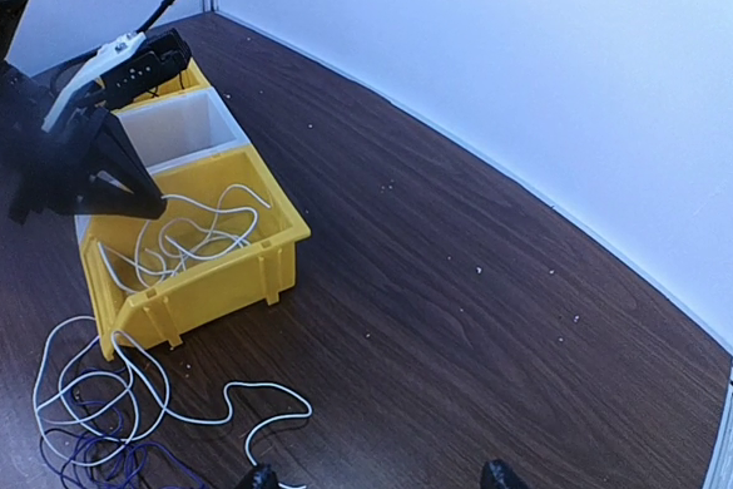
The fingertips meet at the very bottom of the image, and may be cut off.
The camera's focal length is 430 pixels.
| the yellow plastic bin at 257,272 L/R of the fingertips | left |
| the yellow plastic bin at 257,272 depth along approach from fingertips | 222 mm |
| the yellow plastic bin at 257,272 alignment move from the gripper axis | 90 mm left; 50 mm down |
